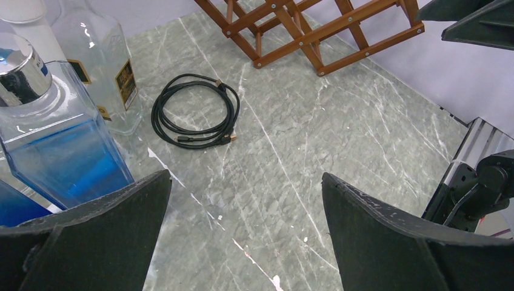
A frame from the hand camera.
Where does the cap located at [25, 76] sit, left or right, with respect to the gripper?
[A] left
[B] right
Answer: [A]
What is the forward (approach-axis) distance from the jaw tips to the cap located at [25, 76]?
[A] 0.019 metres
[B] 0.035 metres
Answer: [B]
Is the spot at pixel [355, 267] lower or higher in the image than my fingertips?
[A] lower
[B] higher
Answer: [A]
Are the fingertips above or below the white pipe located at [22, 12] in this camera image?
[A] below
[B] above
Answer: [A]
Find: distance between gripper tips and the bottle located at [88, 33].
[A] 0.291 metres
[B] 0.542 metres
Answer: [A]
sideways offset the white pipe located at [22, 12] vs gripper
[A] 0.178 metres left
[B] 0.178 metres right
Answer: [A]
